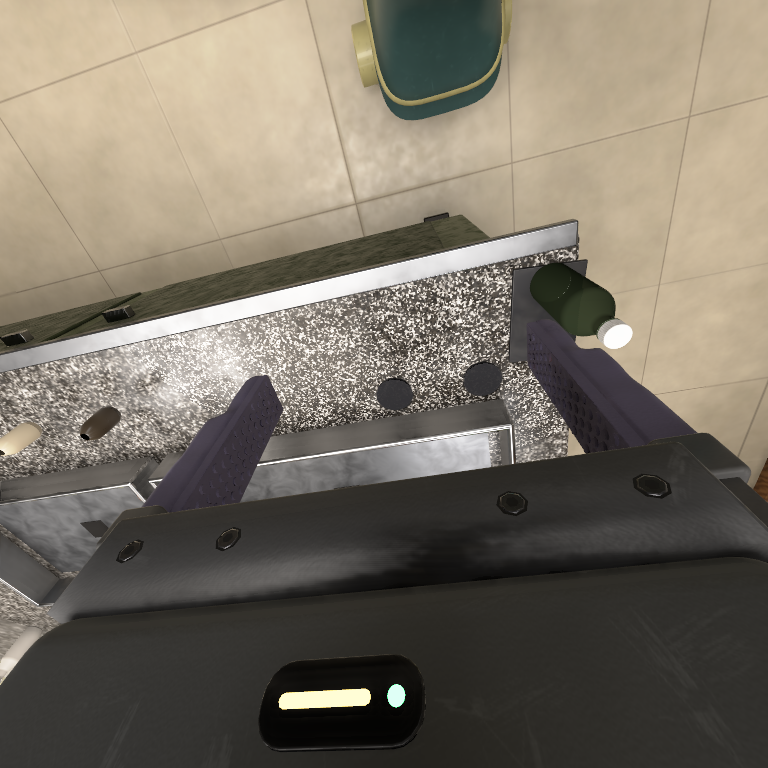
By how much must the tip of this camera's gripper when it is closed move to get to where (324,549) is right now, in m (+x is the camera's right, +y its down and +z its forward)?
(-0.014, 0.033, -0.095)

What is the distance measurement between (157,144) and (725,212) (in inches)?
86.12

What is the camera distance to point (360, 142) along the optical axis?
1.287 m

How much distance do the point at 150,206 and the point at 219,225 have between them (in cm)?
27.6

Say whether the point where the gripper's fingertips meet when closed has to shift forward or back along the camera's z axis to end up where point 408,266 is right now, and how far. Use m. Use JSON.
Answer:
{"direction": "forward", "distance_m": 0.438}

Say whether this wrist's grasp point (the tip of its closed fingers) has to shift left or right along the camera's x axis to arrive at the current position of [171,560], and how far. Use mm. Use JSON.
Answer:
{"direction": "left", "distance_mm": 43}

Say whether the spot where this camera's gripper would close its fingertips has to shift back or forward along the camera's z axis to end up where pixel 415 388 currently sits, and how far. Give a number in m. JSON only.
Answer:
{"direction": "forward", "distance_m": 0.580}

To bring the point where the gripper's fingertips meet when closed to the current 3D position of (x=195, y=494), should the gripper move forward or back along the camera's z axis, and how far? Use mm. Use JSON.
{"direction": "back", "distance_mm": 53}

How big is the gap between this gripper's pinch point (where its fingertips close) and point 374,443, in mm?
569

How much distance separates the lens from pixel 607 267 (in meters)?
1.490

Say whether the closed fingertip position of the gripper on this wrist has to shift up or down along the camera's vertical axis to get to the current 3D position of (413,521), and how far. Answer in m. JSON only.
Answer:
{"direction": "down", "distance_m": 0.029}

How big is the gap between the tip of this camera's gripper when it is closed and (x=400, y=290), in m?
0.498

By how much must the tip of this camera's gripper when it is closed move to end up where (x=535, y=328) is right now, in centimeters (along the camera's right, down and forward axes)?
(5.3, -1.5, -2.0)

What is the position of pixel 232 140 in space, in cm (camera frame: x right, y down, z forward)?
(-56.0, -90.0, 129.7)

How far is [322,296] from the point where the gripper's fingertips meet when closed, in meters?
0.507

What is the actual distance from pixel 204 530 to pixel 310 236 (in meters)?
1.564

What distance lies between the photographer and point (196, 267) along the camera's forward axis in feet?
5.090

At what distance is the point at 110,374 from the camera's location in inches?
29.17

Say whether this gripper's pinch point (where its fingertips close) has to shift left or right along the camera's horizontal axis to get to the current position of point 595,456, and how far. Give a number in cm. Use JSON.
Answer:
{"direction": "right", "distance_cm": 3.2}

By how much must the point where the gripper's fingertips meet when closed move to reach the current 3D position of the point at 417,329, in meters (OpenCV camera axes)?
(0.059, -0.096, 0.509)
